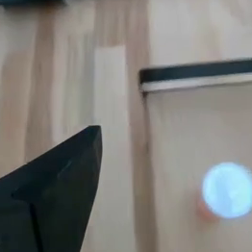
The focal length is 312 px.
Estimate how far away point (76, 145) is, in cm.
8.5
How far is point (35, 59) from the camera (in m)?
0.440
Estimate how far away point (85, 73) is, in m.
0.425
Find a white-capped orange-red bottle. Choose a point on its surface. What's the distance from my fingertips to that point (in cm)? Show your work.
Where the fingertips would meet: at (182, 137), depth: about 10.9 cm
White-capped orange-red bottle: at (228, 192), depth: about 15.1 cm
Forward = object depth - fingertip depth = 15.1 - 10.9 = 4.2 cm
Right of the fingertips: about 2.6 cm
Down from the fingertips: about 3.4 cm
Straight-line distance = sqrt(forward^2 + right^2 + down^2) = sqrt(4.2^2 + 2.6^2 + 3.4^2) = 6.0 cm
